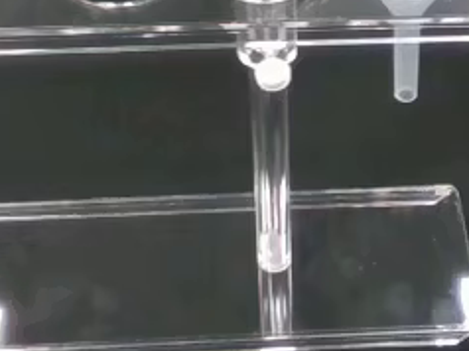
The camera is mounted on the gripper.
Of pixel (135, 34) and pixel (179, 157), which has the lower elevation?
It's pixel (179, 157).

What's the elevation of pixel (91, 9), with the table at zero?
It's 18.3 centimetres up.

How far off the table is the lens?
It's 46.3 centimetres up.

